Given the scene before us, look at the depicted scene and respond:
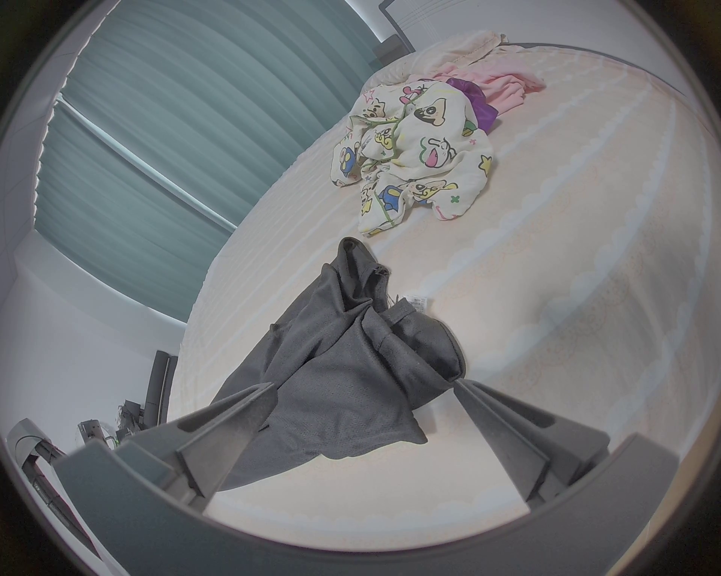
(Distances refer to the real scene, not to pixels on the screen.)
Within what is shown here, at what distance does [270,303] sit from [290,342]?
6.41 inches

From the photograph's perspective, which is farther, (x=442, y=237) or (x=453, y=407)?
(x=442, y=237)

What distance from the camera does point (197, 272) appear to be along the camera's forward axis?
1597mm

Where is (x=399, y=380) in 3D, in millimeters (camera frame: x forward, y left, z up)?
(115, -25, -59)

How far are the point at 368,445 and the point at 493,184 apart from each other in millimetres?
251

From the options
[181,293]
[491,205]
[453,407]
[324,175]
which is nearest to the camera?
[453,407]

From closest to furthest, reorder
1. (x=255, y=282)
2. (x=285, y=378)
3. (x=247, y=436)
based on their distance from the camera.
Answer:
1. (x=247, y=436)
2. (x=285, y=378)
3. (x=255, y=282)

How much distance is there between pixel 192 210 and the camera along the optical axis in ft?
3.974

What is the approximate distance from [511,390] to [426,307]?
84mm

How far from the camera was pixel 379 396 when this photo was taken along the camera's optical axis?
0.117 m

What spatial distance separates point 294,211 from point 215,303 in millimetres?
463

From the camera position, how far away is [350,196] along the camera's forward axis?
0.313 m

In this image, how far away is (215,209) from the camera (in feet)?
4.207

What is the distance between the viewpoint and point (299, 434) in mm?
142

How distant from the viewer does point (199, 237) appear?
1.387 m

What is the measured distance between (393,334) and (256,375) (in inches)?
7.31

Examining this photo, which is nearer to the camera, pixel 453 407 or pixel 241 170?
pixel 453 407

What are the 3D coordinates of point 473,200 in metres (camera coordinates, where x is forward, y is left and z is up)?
(0.158, -0.107, 0.083)

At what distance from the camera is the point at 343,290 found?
16.9 centimetres

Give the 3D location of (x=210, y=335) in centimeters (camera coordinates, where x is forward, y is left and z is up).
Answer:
(49.5, 45.8, -14.5)

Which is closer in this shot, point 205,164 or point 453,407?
point 453,407

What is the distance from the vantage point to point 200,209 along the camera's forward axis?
1.220 m

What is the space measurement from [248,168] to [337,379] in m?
1.621
